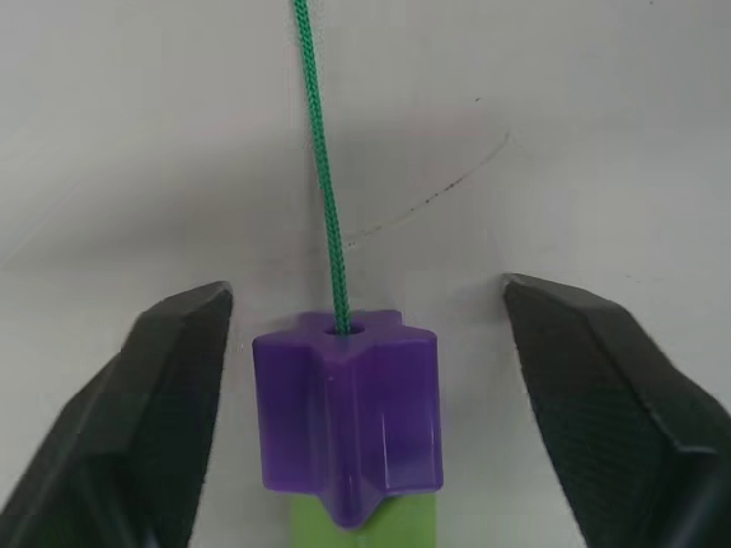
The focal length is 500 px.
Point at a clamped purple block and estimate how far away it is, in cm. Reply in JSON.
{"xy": [347, 403], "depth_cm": 8.0}
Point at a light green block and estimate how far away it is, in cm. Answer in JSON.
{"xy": [402, 529], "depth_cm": 9.3}
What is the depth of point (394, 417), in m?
0.09
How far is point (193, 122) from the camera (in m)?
0.11
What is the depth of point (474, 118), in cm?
10.3
